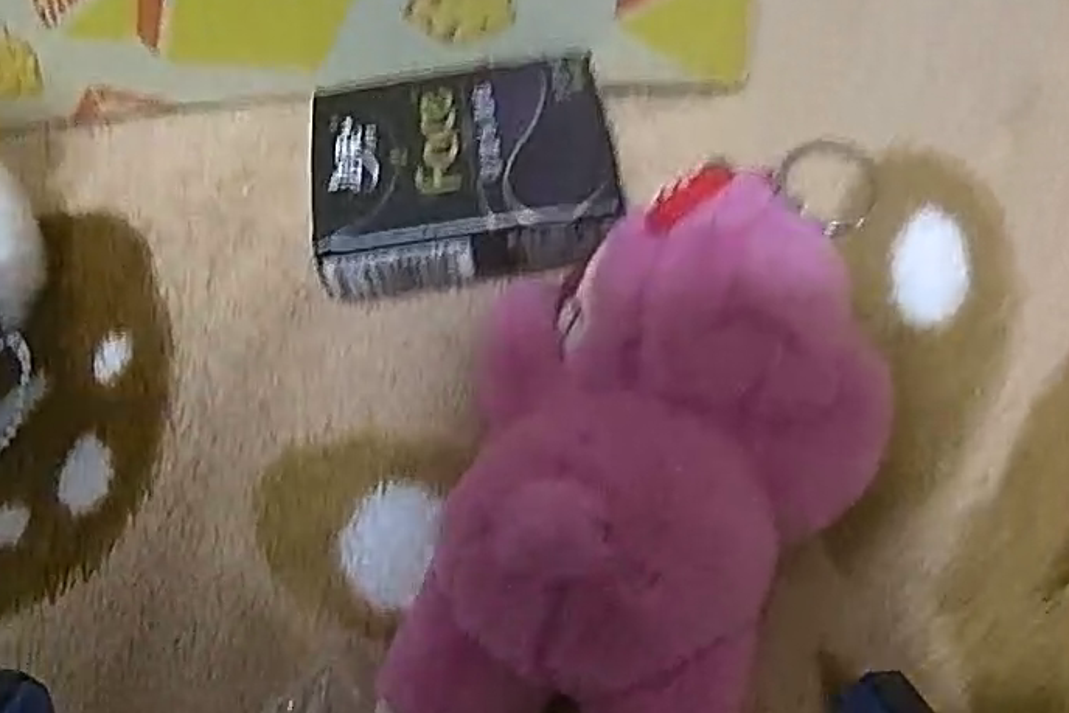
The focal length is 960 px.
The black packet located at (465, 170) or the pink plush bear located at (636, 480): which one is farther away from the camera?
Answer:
the black packet
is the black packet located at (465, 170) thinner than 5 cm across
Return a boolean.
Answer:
false
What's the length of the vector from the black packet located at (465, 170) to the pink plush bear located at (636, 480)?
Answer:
approx. 81 mm
